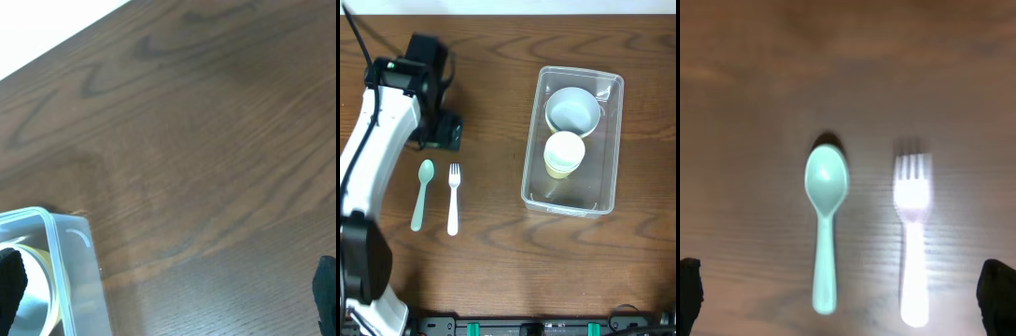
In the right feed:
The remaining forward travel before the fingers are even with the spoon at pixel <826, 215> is 0.125 m.
